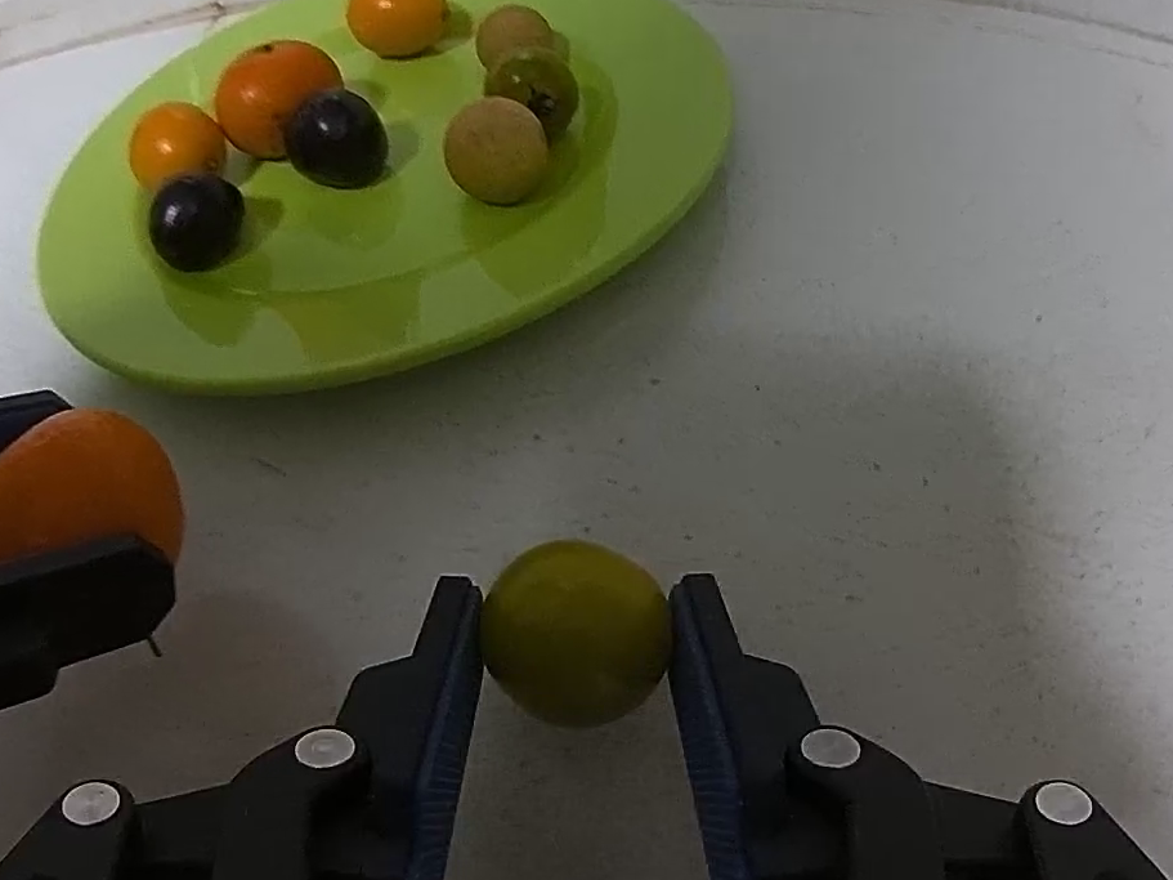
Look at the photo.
Is the green plate seen at <337, 286> closer to the left or right edge of the photo?
left
Seen from the camera, does reaching the orange seen at <86, 473> from its right put the hand between the yellow-green round fruit seen at <573, 629> and the orange seen at <86, 473>?
yes
If the arm adds an item to the left end of the row formed by the green fruit seen at <531, 77> and the orange seen at <86, 473>, which one does it go next to, the green fruit seen at <531, 77> or the orange seen at <86, 473>?
the orange
Would swinging the camera left bring the green plate seen at <337, 286> closer to the middle of the image?
yes
If someone viewed this photo upside down, would the orange seen at <86, 473> look higher than the green fruit seen at <531, 77> to them?
yes
Turn the image a quarter turn anticlockwise: which of the orange seen at <86, 473> or the yellow-green round fruit seen at <573, 629> is then nearer the left-hand edge?
the orange
